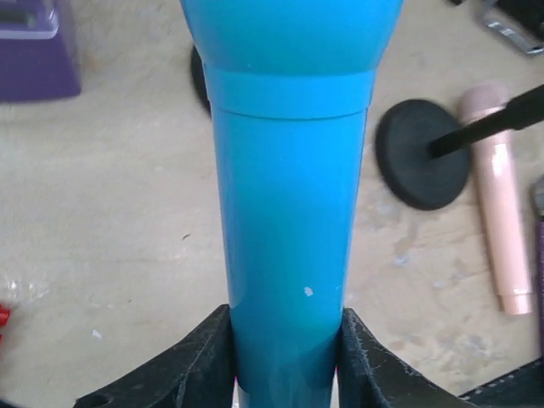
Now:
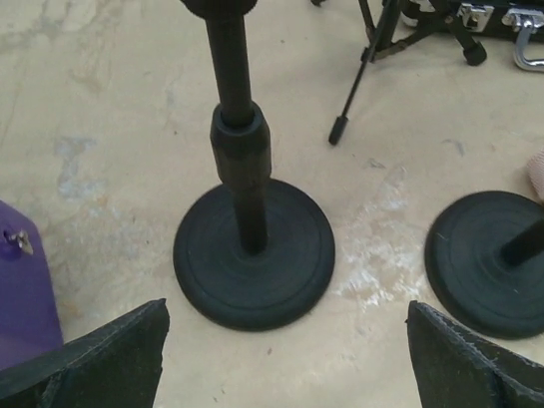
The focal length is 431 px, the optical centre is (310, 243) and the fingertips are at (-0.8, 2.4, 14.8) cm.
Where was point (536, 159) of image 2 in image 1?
[469, 92]
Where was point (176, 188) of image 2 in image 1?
out of view
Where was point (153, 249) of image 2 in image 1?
[173, 40]
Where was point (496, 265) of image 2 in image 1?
[422, 153]
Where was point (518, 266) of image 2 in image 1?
[434, 160]
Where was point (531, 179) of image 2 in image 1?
[461, 105]
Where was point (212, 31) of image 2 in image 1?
out of view
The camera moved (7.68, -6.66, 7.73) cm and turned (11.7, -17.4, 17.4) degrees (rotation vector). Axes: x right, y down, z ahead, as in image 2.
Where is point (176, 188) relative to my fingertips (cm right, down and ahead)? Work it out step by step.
In image 1: out of view, so can't triangulate
Depth by eye ≈ 31.4 cm
Right of the camera = (x − centre x) × depth ÷ focal length = (176 − 310) × 31.4 ÷ 431 = -9.8 cm
Down from the camera = (y − centre y) × depth ÷ focal length = (188 − 243) × 31.4 ÷ 431 = -4.0 cm
Offset = (right, down, depth) − fingertips = (-9.8, -4.0, 31.4) − (-0.8, 2.4, 14.8) = (-9.0, -6.4, 16.6) cm
Between the fingers? no
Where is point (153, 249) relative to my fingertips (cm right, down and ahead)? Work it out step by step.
In image 1: (173, 40)
Lens distortion: small
Without the rotation = (173, 40) rotated by (-11.7, 17.4, -17.4) degrees = (276, 172)
Disparity in x = 276 − 153 = 123 px
Pixels from centre = 276 − 310 = -34 px
Depth = (focal length × move right − pixels from centre × move ahead) ÷ disparity = (431 × 7.68 − (-34) × 7.73) ÷ 123 = (3310.08 − (-262.82)) ÷ 123 = 3572.9 ÷ 123 = 29.0 cm
Right of the camera = (x − centre x) × depth ÷ focal length = (153 − 310) × 29.0 ÷ 431 = -10.6 cm
Down from the camera = (y − centre y) × depth ÷ focal length = (249 − 243) × 29.0 ÷ 431 = 0.4 cm
Offset = (right, down, depth) − fingertips = (-10.6, 0.4, 29.0) − (-0.8, 2.4, 14.8) = (-9.8, -2.0, 14.2) cm
Between the fingers? no
